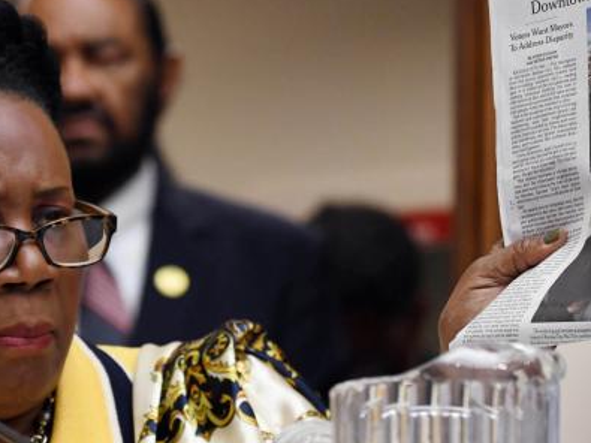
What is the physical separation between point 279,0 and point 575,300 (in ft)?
33.2

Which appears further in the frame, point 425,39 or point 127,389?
point 425,39

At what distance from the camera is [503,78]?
12.2 ft

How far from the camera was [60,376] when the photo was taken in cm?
459

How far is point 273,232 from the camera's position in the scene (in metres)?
8.49

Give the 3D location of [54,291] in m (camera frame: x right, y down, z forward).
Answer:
(-0.22, 0.06, 4.50)

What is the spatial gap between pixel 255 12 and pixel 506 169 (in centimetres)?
998

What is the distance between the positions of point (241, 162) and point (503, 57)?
33.1 ft

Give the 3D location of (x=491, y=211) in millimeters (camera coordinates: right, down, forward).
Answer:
(271, -13, 6866)

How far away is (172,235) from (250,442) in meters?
3.93

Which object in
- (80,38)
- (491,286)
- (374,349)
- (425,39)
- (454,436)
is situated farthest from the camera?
(425,39)

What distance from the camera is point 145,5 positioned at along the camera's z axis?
863cm

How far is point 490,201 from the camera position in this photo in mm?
6866

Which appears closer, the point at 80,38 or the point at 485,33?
the point at 485,33

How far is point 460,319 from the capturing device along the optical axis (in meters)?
3.97

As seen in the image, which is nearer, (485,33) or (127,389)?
(127,389)

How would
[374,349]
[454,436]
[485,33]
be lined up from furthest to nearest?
[374,349], [485,33], [454,436]

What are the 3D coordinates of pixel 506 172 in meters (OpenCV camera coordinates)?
(0.16, -0.04, 3.76)

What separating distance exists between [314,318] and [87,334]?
54 cm

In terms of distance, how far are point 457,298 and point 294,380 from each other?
2.07ft

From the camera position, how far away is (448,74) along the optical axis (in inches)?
521

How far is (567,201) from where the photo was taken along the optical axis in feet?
12.2

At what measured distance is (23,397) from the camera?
14.7ft
